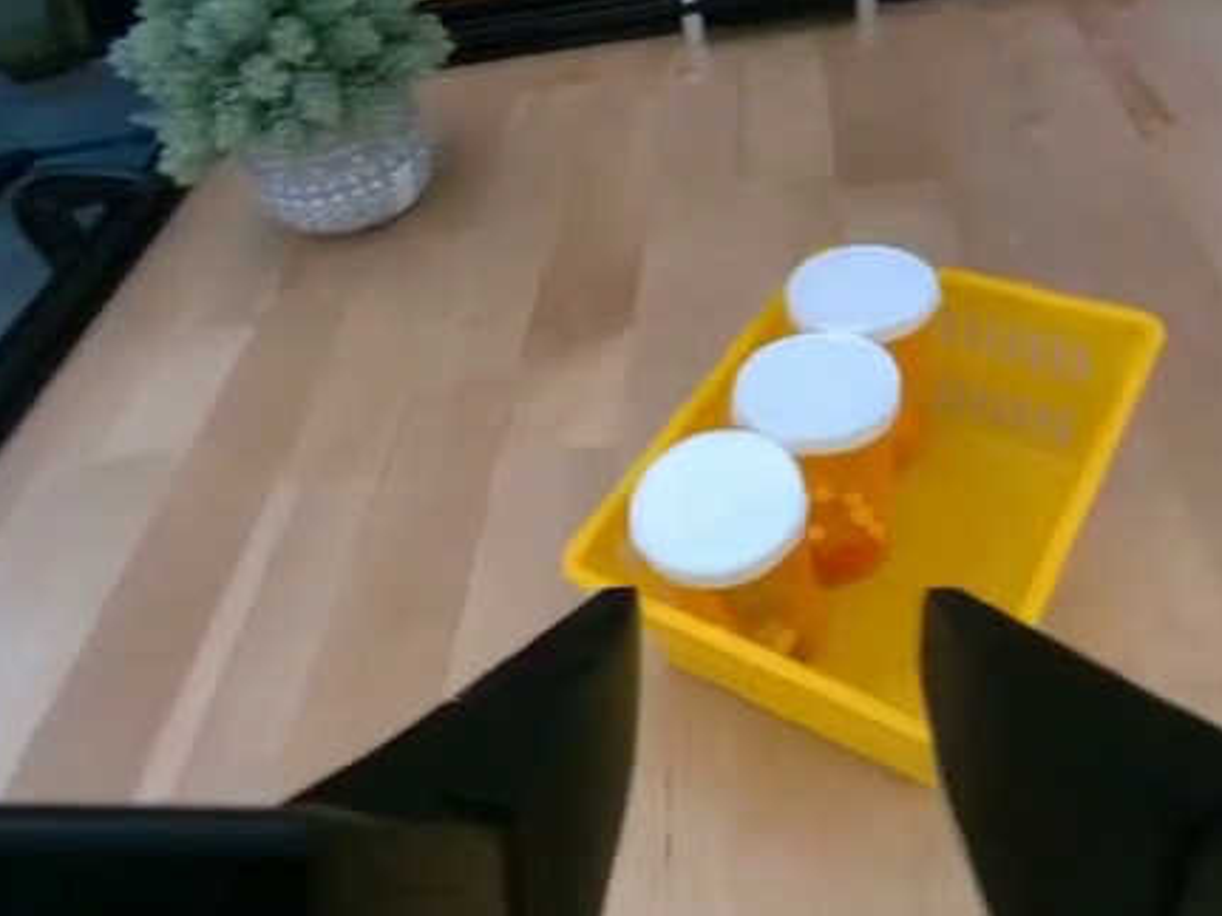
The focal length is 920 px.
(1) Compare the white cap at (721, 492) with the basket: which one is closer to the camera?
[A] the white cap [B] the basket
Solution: [A] the white cap
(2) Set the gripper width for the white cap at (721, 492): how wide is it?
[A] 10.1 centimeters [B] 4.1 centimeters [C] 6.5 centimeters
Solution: [B] 4.1 centimeters
